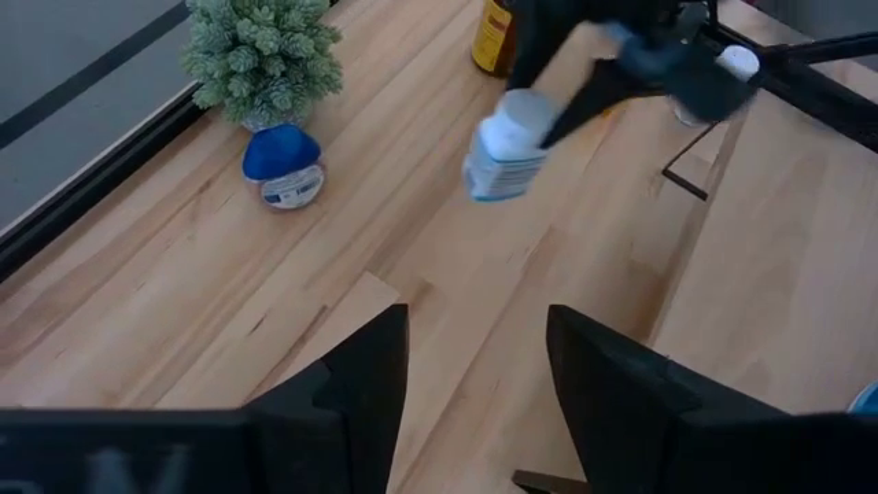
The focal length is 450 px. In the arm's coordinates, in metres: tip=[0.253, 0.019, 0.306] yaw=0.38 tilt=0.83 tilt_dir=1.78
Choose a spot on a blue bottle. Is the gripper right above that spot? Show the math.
Blue bottle: at (281, 166)
Where the gripper would land: (389, 435)
Offset right in the picture ≈ -0.110 m
Offset up in the picture ≈ 0.209 m
Picture right, in the arm's axes = (cos(yaw), sin(yaw)) = (cos(0.38), sin(0.38)) = (0.929, 0.371)
Picture up, in the arm's axes = (-sin(yaw), cos(yaw)) = (-0.371, 0.929)
Move = offset right × picture right + offset up × picture up = -0.110 × (0.929, 0.371) + 0.209 × (-0.371, 0.929) = (-0.180, 0.153) m
New position = tip + move = (0.253, 0.019) + (-0.180, 0.153) = (0.073, 0.172) m
Length of the move = √((-0.180)² + 0.153²) = 0.236 m
Lined up (within 0.02 m)? 0.236 ≥ 0.02, so no
